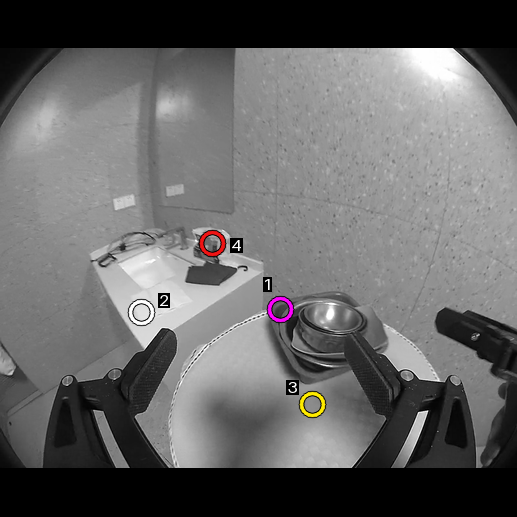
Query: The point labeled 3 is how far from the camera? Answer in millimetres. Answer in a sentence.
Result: The z-distance from the camera to the point labeled 3 is 302 millimeters.
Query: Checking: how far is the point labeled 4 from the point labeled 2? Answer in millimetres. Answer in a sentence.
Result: In the real scene, the point labeled 4 and the point labeled 2 are separated by 446 millimeters, point to point.
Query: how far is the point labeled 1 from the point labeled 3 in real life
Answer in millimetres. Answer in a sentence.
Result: The point labeled 1 lies at a distance from the point labeled 3 of about 228 millimeters.
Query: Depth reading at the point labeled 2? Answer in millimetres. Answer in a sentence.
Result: Relative to the camera, the point labeled 2 sits at a depth of 643 millimeters.
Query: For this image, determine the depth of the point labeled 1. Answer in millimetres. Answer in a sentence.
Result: The point labeled 1 appears at a camera distance of 459 millimeters.
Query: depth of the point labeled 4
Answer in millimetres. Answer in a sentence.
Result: The distance between the camera and the point labeled 4 comes out to 909 millimeters.
